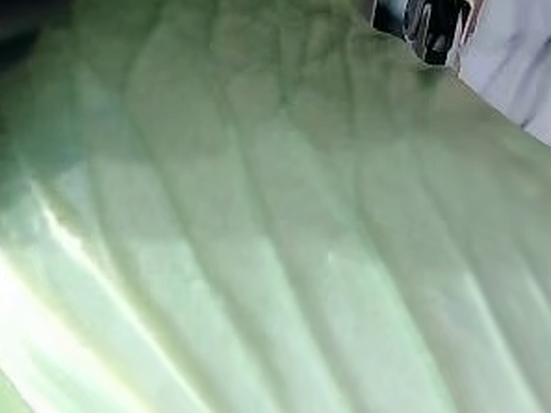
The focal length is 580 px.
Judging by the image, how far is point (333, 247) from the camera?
82mm

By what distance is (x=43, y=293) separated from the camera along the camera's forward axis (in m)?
0.080

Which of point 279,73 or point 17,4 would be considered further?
point 279,73

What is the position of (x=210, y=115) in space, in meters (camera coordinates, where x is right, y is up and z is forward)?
(-0.009, 0.012, 0.080)

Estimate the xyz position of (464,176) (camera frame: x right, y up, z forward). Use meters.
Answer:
(0.027, 0.004, 0.082)

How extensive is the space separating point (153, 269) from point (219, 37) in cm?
3.3

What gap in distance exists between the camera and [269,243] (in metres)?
0.081

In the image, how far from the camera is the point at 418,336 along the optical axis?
82 millimetres

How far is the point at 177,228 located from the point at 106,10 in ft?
0.099

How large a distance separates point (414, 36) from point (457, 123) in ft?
0.165

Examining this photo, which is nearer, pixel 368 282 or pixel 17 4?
pixel 17 4

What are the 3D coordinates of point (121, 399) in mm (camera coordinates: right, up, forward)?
(-22, -27, 84)

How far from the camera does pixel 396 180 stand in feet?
0.275

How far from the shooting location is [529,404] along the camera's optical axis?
77mm

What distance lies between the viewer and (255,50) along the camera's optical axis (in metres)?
0.084

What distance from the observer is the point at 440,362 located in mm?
82

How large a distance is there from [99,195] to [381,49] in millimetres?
47

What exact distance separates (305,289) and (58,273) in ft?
0.108

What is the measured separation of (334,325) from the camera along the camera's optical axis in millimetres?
83

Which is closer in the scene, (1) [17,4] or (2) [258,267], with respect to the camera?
(1) [17,4]
